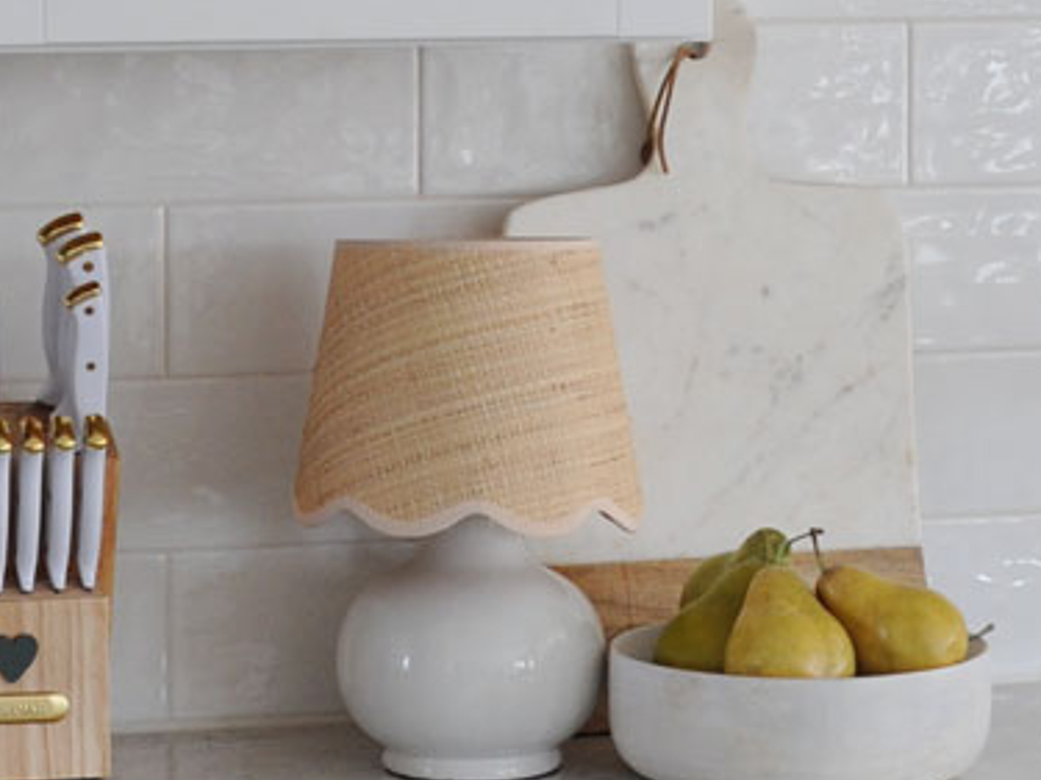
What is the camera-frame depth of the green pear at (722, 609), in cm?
209.2
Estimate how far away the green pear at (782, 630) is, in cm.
204.7
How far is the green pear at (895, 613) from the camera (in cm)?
207.8
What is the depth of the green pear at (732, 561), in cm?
212.8
